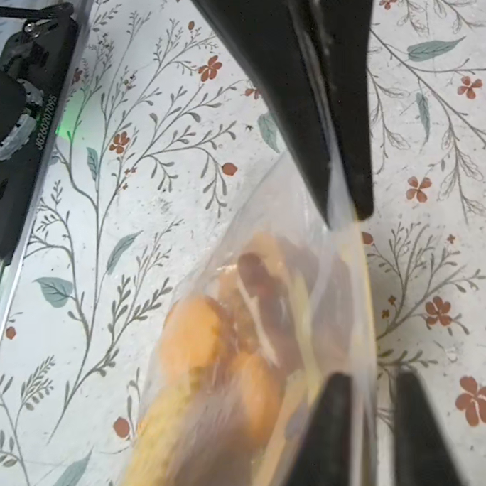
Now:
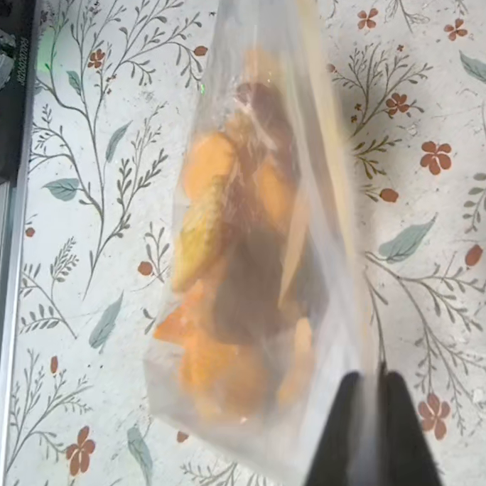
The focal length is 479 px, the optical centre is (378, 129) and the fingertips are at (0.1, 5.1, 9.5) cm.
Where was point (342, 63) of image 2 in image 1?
[382, 237]
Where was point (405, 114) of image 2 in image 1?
[446, 329]
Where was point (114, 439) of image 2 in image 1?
out of view
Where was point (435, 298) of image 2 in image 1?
out of view
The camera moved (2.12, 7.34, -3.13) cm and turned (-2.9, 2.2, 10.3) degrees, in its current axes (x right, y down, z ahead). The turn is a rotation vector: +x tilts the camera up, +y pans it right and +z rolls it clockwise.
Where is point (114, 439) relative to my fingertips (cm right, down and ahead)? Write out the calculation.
Same point in image 1: out of view, so can't triangulate
Depth by eye ≈ 23.7 cm
Right of the camera ≈ -13.1 cm
Down from the camera ≈ 14.4 cm
From the fingertips = (right, down, depth) - fingertips = (-13.1, 14.4, 23.7) - (0.1, 5.1, 9.5) = (-13.2, 9.3, 14.2) cm
Between the fingers? no
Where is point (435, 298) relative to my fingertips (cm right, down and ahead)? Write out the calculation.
Same point in image 1: out of view, so can't triangulate
Depth by eye ≈ 21.0 cm
Right of the camera ≈ 2.5 cm
Down from the camera ≈ 6.9 cm
From the fingertips = (right, down, depth) - fingertips = (2.5, 6.9, 21.0) - (0.1, 5.1, 9.5) = (2.4, 1.8, 11.5) cm
Between the fingers? no
